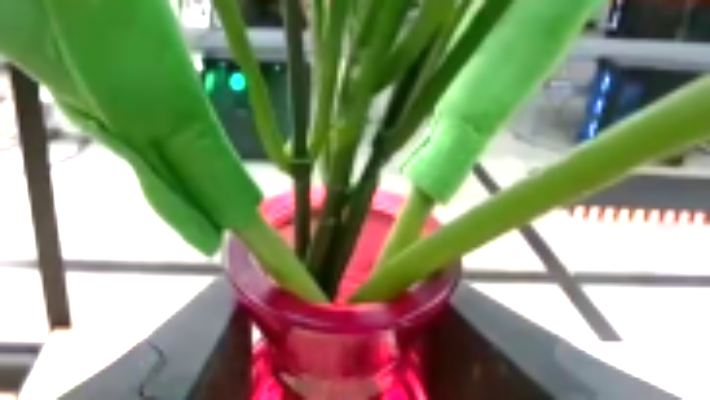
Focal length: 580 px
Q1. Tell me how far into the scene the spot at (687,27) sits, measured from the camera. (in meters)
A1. 3.01

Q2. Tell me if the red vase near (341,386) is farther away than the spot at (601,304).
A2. No.

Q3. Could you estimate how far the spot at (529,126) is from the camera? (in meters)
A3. 3.31

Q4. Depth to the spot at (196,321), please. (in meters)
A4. 0.08

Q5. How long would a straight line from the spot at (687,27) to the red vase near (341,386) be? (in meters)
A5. 3.45

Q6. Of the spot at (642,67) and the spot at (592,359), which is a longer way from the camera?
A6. spot at (642,67)

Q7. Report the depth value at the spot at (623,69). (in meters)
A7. 2.83

